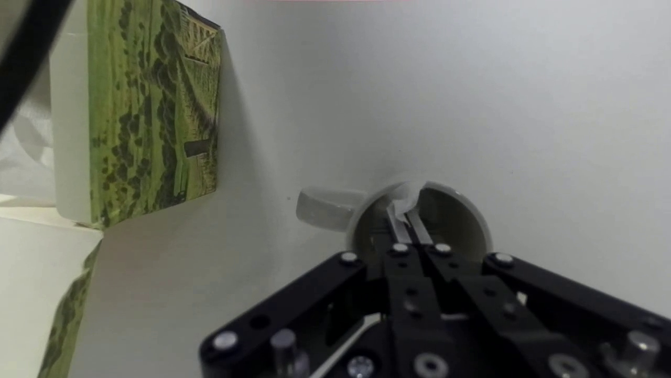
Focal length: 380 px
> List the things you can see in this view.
There is a pale cup with a handle, an open box with a green landscape print, something white held in dark gripper jaws, and a pale tabletop.
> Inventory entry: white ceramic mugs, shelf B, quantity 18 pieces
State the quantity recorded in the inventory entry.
18 pieces
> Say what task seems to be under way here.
The gripper seems to be placing a small white item into a cup or taking it out.
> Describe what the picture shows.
A dark gripper reaches into a pale cup on a light surface while holding something white, with an open, green-printed cardboard box off to the left.
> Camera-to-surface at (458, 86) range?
276mm.
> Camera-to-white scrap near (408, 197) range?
170mm.
